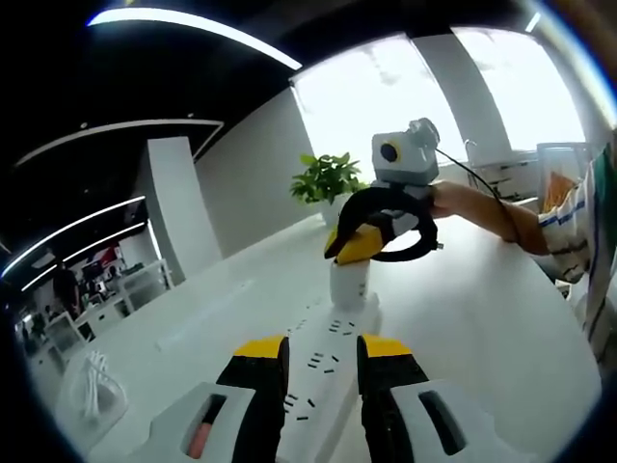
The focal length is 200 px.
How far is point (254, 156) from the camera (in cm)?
269.6
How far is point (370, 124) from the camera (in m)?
1.940
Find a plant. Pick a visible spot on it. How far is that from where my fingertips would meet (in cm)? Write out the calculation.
Where the fingertips would meet: pixel (313, 320), depth ≈ 12.4 cm
Plant: pixel (329, 177), depth ≈ 90.6 cm
Ahead = object depth - fingertip depth = 90.6 - 12.4 = 78.2 cm
Right of the fingertips ≈ 5.6 cm
Down from the fingertips ≈ -34.6 cm
Total distance = √(ahead² + right² + down²) = √(78.2² + 5.6² + (-34.6)²) = 85.7 cm
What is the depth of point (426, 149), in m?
0.192
